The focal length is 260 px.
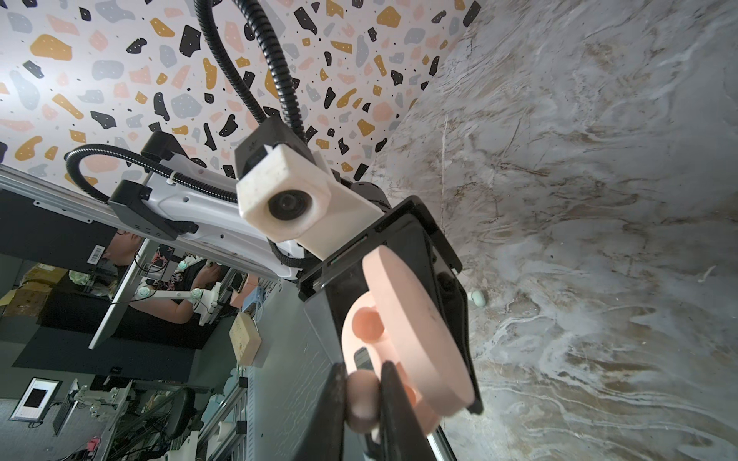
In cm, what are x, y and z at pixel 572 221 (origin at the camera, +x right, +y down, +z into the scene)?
(26.1, -0.8, 32.2)

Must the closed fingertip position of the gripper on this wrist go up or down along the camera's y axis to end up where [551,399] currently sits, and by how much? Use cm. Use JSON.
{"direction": "down", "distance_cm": 11.9}

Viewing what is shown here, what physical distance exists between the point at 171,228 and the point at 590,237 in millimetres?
485

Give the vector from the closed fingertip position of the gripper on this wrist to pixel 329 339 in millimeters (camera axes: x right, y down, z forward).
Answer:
(-17, 5, 41)

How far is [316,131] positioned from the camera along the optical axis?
2.399ft

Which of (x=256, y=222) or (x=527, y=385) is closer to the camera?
(x=256, y=222)

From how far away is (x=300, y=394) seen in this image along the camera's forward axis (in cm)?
56.6

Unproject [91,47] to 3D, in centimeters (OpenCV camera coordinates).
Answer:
(-54.5, -34.0, 51.5)

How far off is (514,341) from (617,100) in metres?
0.327

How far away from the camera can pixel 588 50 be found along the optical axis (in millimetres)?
396

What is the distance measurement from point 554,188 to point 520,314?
169mm

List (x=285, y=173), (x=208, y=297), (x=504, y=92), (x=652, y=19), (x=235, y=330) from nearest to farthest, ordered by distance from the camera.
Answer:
(x=285, y=173), (x=652, y=19), (x=504, y=92), (x=235, y=330), (x=208, y=297)

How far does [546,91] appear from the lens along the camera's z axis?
42.1 centimetres

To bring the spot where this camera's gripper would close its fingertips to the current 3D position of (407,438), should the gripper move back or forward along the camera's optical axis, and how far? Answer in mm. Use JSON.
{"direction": "back", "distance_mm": 33}

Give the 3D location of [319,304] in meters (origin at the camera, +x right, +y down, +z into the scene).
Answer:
(-0.025, 0.042, 0.149)

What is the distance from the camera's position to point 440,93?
0.637 meters

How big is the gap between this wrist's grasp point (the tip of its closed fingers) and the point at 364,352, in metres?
0.023

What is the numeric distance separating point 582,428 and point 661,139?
0.305 m

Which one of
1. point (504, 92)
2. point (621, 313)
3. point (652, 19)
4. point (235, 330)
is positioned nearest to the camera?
point (621, 313)

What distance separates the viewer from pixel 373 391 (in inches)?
3.32

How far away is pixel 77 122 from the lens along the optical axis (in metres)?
0.562

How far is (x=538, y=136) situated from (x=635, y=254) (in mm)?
206

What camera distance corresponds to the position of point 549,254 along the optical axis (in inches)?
12.86

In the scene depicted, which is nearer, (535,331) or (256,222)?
(256,222)

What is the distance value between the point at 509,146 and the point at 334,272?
410mm

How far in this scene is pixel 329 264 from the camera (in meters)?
0.171
